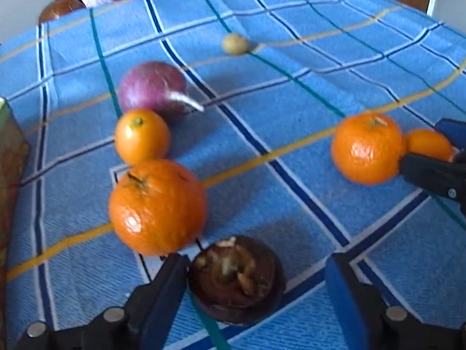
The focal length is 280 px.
From the image, the width of the dark brown round fruit near (x=236, y=279) is estimated at 38 mm.
The dark brown round fruit near (x=236, y=279) appears at a camera distance of 105 mm.
